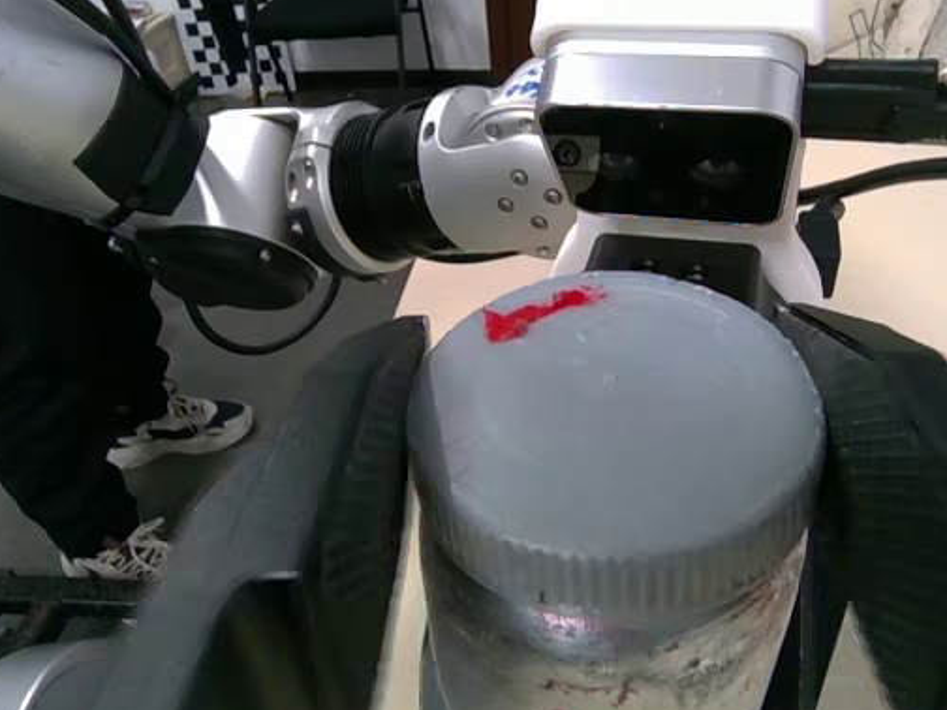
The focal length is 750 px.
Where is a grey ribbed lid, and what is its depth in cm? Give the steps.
Pixel: (619, 457)
Endpoints: (412, 443), (822, 443)
Span in the image = 822 - 412 = 410 px
True span ≈ 4.4 cm
Distance from the camera = focal length × true span / span in the image = 750 × 4.4 / 410 = 8.0 cm
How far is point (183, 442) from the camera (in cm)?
134.6
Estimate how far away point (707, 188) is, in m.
0.136
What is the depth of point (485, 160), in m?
0.237
